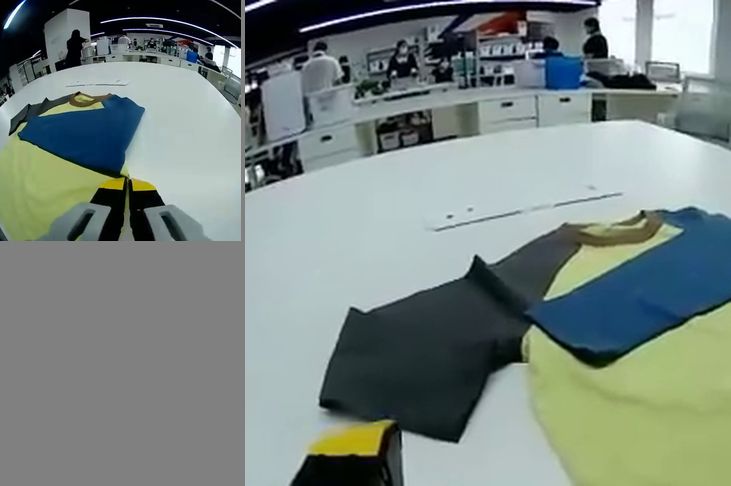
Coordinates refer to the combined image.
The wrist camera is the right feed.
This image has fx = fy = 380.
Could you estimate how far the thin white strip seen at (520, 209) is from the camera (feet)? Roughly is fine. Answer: It's about 2 feet away.
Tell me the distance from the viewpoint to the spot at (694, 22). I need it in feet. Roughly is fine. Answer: Somewhere near 15 feet.
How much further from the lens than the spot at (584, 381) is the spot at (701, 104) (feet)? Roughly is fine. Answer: 7 feet more distance.
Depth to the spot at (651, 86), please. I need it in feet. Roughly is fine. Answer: 8 feet, roughly.
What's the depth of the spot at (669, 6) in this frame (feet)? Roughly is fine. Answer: Maybe 16 feet.
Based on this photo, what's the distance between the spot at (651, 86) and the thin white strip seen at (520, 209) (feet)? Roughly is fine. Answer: I get 9 feet.
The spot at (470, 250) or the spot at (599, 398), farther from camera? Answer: I think the spot at (470, 250).
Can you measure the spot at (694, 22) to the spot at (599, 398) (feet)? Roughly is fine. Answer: About 21 feet.
